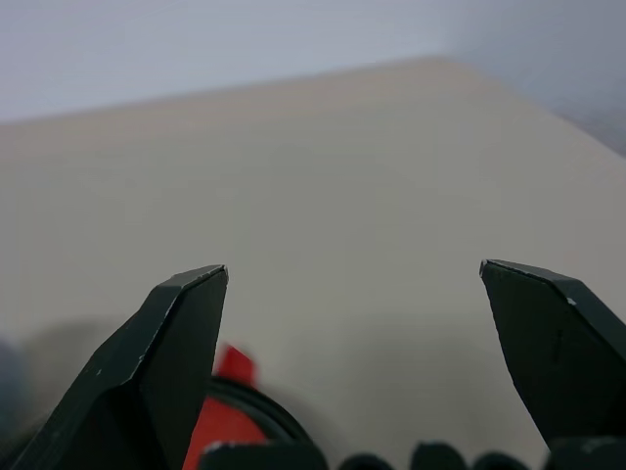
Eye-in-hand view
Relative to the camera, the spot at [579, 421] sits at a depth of 7 cm.
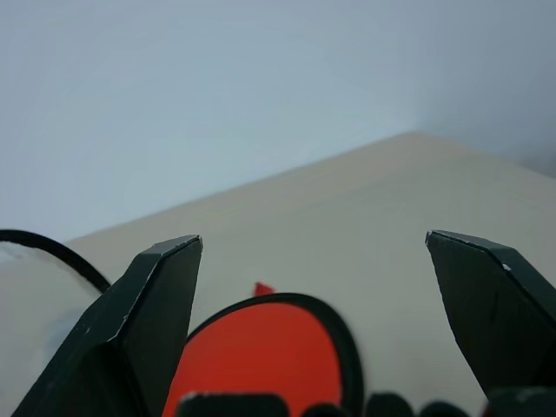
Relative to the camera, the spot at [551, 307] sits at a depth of 6 cm.
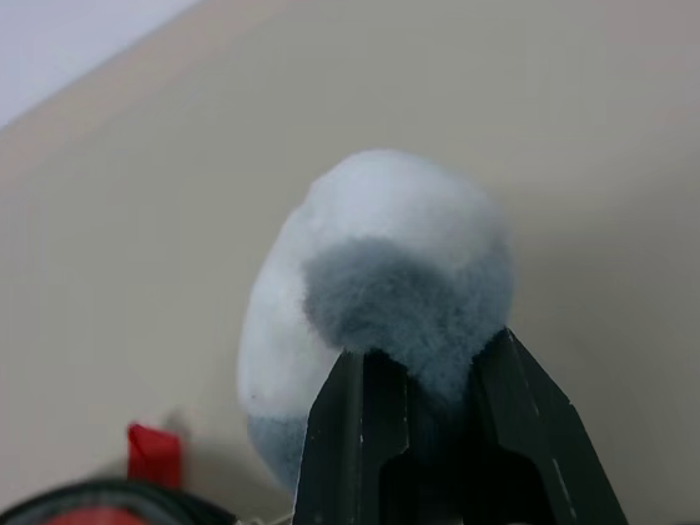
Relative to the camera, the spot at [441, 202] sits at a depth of 8 cm.
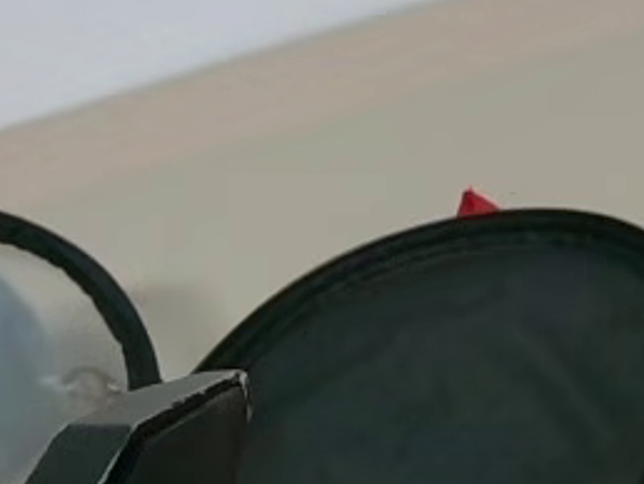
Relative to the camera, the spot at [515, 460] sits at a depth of 25 cm.
